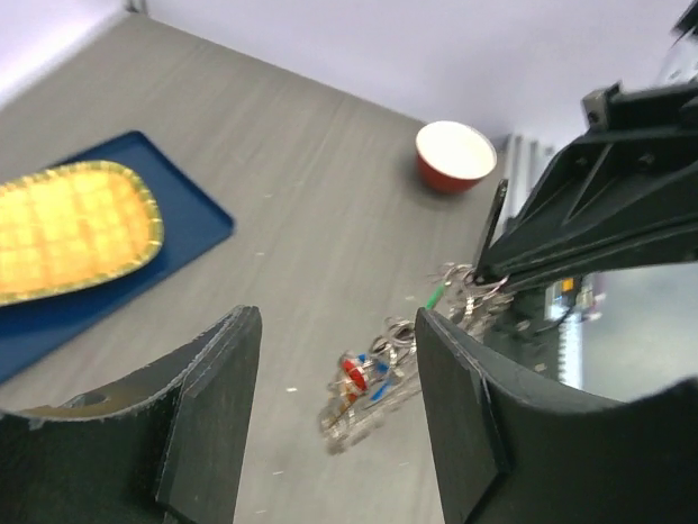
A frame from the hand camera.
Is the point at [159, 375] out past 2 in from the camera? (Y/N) Y.
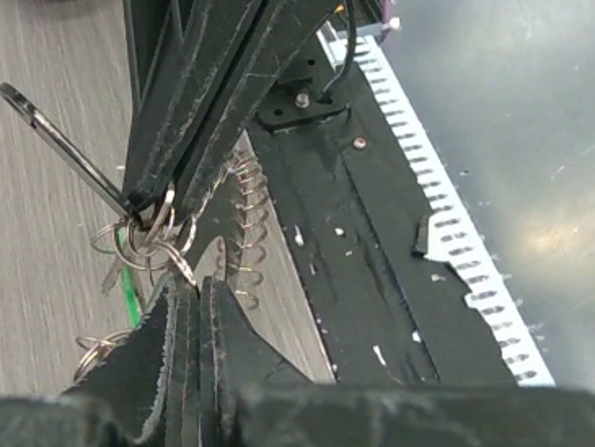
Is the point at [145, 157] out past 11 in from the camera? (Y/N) N.
